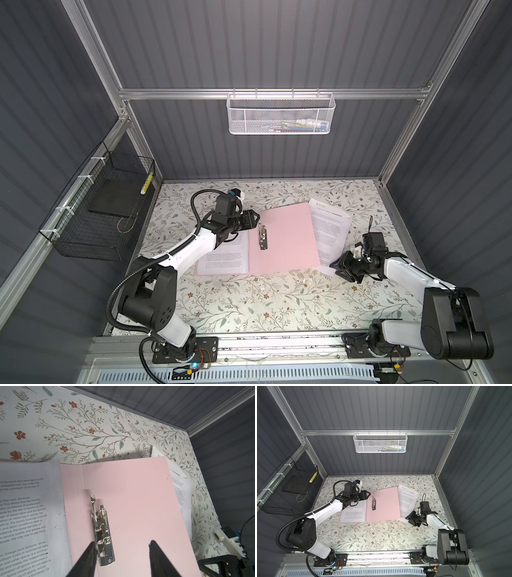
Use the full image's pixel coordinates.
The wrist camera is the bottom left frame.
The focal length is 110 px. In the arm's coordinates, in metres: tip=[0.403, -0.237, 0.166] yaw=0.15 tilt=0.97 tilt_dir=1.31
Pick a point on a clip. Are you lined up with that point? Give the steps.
Clip: at (101, 530)
Where the gripper would land, going straight down: (83, 540)
Gap right in the picture ≈ 0.033 m
Gap up in the picture ≈ 0.016 m
Picture right, in the arm's axes = (cos(yaw), sin(yaw)) = (cos(0.15), sin(0.15)) = (0.989, 0.149)
Picture up, in the arm's axes = (-sin(yaw), cos(yaw)) = (-0.149, 0.989)
Move = gap right × picture right + gap up × picture up = 0.033 × (0.989, 0.149) + 0.016 × (-0.149, 0.989) = (0.030, 0.021) m
Goal = tip + move = (0.403, -0.237) + (0.030, 0.021) = (0.433, -0.216) m
Distance to move = √(0.030² + 0.021²) = 0.037 m
Lined up (within 0.02 m)? 0.037 ≥ 0.02, so no
